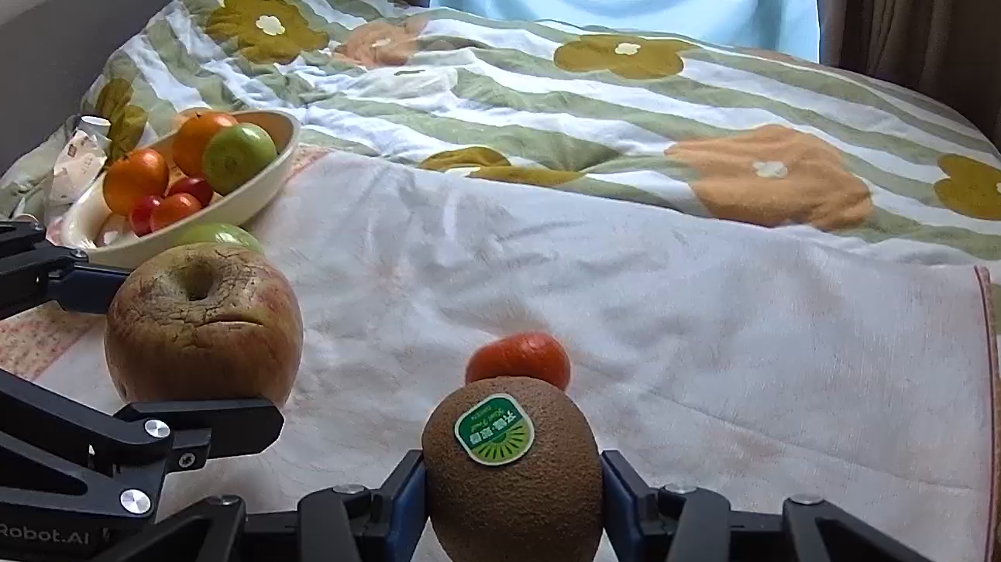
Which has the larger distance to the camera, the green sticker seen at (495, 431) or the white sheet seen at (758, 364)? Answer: white sheet
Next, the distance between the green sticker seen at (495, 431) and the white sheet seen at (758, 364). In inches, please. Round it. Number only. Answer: 6
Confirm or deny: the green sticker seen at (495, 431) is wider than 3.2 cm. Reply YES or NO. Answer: NO
